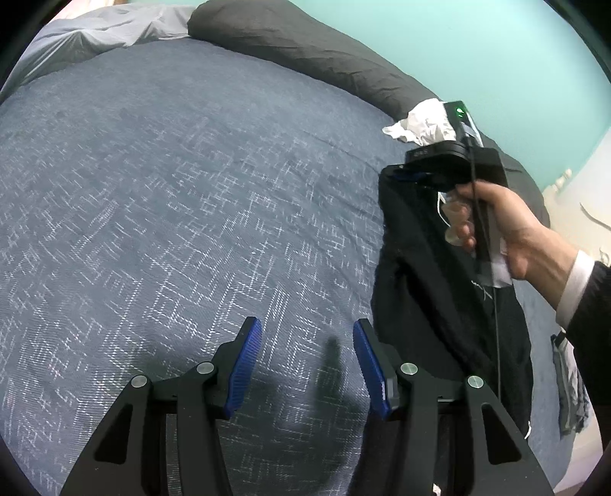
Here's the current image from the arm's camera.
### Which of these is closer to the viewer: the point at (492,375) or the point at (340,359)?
The point at (340,359)

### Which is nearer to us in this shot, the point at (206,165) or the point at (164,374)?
The point at (164,374)

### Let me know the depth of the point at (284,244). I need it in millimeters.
175 millimeters

